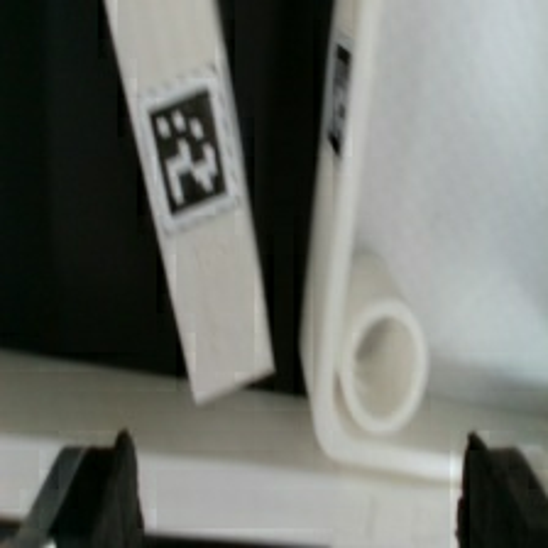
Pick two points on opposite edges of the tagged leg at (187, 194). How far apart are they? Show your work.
Real size ≈ 3.2 cm
Opposite edges: (149, 202), (245, 183)
Apparent size = √((245 − 149)² + (202 − 183)²) = 98 px
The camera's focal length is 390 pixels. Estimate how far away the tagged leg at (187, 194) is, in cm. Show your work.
Depth = focal length × real size ÷ apparent size = 390 × 3.2 ÷ 98 = 12.7 cm
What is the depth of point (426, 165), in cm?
16.3
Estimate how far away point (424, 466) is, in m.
0.16
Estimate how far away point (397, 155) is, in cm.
16.1
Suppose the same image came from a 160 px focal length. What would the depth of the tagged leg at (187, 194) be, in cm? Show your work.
Depth = focal length × real size ÷ apparent size = 160 × 3.2 ÷ 98 = 5.2 cm
